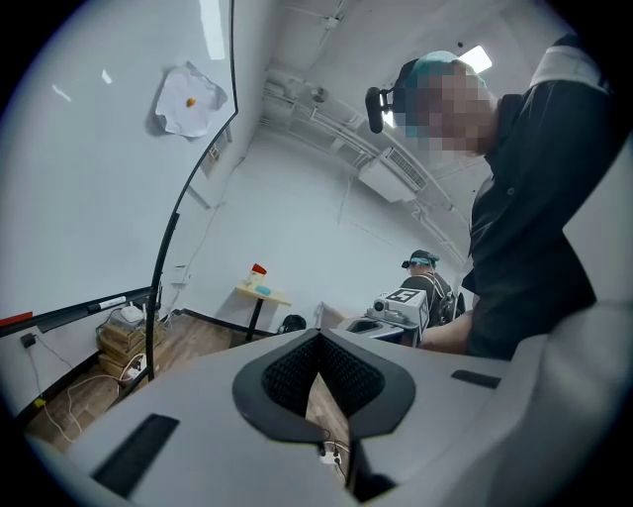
Q: Of point (224, 148) and point (397, 130), which one is farther from the camera?
A: point (224, 148) B: point (397, 130)
A: B: point (397, 130)
Q: how far away is point (197, 287) from the camera in this shot
A: 0.24m B: 0.84m C: 0.45m D: 1.58m
A: D: 1.58m
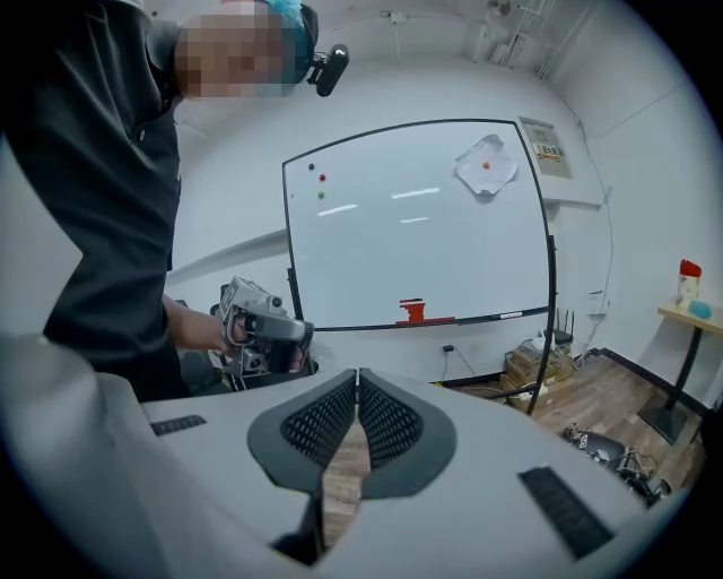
Q: Of point (430, 312) and point (397, 370), which one is farther from the camera?
A: point (397, 370) B: point (430, 312)
A: A: point (397, 370)
Q: how far away is the whiteboard tray seen at (427, 321) from the camera in this shot
A: 0.67m B: 0.31m
A: A: 0.67m
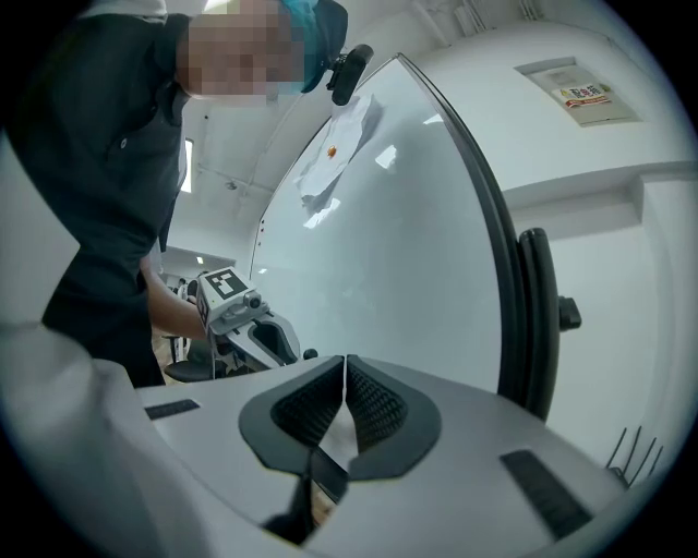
Q: Of point (402, 228) and point (329, 204), which one is farther from the camera?
A: point (402, 228) B: point (329, 204)
A: B: point (329, 204)
Q: how far away is point (341, 274) from the camera in this shot
A: 0.25m B: 0.52m C: 0.75m D: 0.36m
A: A: 0.25m
